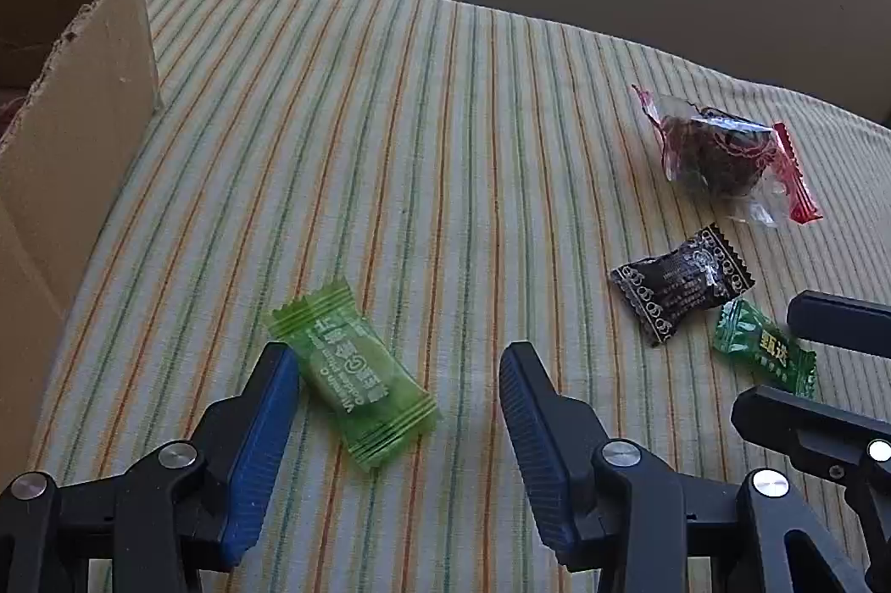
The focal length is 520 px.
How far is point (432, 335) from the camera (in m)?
0.137
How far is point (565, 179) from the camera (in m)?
0.181
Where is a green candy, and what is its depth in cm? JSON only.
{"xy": [746, 333], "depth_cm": 14.3}
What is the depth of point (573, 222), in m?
0.169
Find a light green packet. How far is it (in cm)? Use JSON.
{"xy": [383, 409], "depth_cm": 12.1}
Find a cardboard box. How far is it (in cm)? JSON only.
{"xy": [53, 24], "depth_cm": 15.4}
